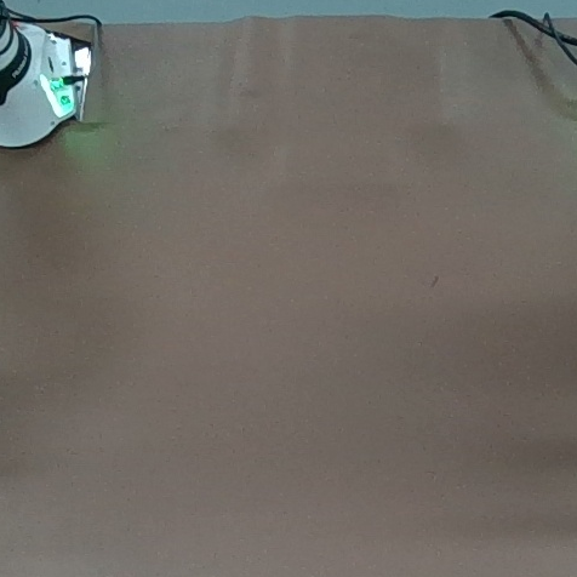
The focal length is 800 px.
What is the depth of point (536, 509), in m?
1.068
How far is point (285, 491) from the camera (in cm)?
109.4
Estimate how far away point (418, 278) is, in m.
1.198
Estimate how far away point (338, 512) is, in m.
1.077
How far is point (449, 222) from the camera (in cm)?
123.6
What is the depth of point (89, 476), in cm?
110.9
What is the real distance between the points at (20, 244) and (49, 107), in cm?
22.6
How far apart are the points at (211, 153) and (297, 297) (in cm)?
29.9
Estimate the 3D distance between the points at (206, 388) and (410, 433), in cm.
29.7
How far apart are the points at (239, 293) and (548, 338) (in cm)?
46.0
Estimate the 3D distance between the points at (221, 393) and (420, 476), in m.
0.306
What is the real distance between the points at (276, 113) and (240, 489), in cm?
62.3
